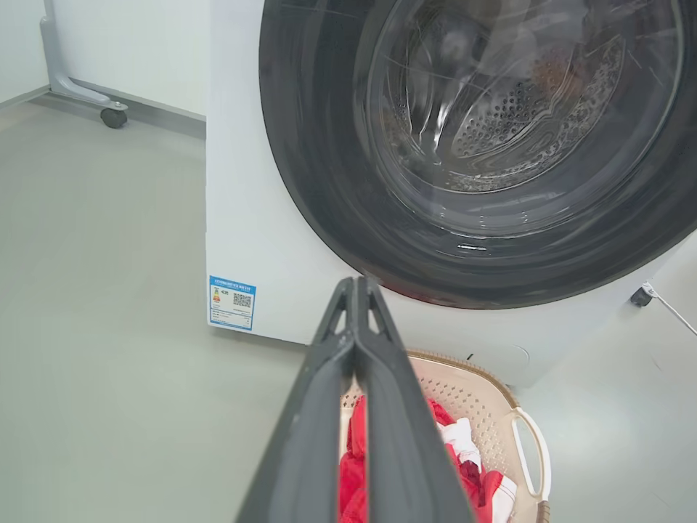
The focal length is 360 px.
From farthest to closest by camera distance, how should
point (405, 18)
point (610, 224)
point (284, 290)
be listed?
point (284, 290) > point (610, 224) > point (405, 18)

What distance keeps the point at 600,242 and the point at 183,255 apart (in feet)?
2.310

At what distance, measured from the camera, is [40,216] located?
68.7 cm

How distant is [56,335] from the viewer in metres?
0.526

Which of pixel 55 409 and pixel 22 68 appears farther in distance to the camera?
pixel 22 68

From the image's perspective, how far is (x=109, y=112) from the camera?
3.297 feet

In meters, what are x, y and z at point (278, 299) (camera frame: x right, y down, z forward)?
(-0.102, 0.056, 0.523)

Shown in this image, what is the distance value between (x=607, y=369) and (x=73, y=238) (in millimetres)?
1223

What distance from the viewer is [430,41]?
329 millimetres

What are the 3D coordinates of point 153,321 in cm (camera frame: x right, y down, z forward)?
(-32.7, 10.1, 59.3)

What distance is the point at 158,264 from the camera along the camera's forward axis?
0.691 meters

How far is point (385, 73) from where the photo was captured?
339 mm

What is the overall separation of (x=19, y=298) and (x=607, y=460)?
42.56 inches

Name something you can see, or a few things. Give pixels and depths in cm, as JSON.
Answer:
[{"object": "basket", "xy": [474, 396], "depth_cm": 49.6}]

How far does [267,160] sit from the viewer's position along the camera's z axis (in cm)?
39.3

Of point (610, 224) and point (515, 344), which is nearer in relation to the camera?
point (610, 224)

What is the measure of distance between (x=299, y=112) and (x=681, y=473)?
0.992m

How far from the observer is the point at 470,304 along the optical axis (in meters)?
0.451
